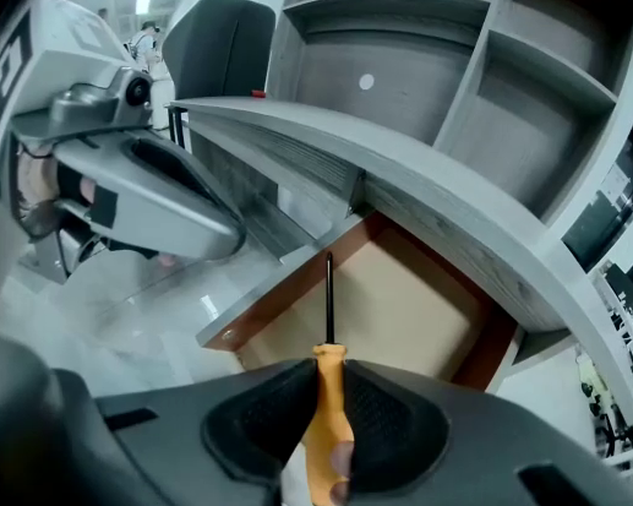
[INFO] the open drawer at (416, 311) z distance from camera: 175 millimeters.
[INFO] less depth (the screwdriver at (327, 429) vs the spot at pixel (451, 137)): The screwdriver at (327, 429).
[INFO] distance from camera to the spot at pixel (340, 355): 105 millimeters.
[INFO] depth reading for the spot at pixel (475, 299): 171 millimeters.
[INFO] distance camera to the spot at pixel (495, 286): 109 millimeters.
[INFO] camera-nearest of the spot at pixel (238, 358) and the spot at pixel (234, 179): The spot at pixel (238, 358).
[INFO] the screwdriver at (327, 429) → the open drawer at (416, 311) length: 145 millimeters.
